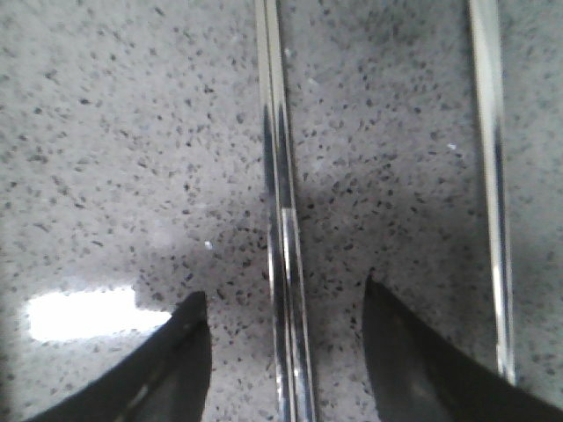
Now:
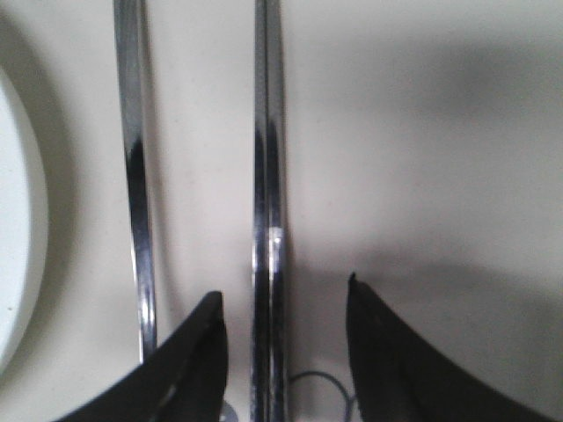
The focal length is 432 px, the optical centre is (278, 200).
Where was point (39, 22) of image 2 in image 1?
out of view
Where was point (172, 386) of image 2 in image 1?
on the gripper
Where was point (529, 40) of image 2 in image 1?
out of view
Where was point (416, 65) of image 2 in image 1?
out of view
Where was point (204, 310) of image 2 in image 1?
on the gripper
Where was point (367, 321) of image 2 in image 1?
on the gripper
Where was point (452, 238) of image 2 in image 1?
out of view
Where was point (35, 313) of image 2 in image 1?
out of view
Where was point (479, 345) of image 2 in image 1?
out of view
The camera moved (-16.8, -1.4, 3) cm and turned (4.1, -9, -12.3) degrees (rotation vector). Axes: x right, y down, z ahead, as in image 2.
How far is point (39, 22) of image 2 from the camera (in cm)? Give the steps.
Match in image 1: out of view, so can't triangulate
Depth ≈ 15.3 cm
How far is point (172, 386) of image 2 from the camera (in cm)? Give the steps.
Match in image 1: it moves with the camera, so can't triangulate
Depth ≈ 7.1 cm
